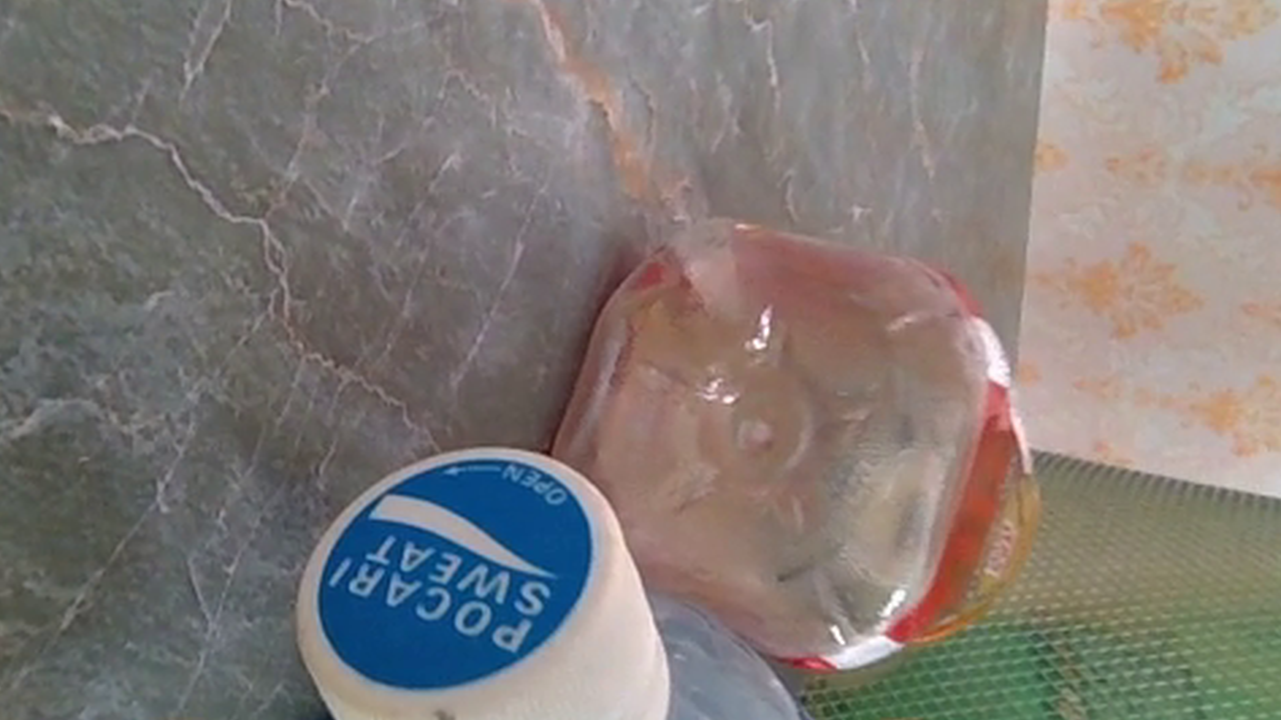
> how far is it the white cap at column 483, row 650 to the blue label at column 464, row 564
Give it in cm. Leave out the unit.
1
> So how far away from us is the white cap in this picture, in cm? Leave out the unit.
9
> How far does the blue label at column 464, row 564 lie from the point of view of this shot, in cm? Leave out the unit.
9
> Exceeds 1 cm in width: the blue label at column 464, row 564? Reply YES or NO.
YES
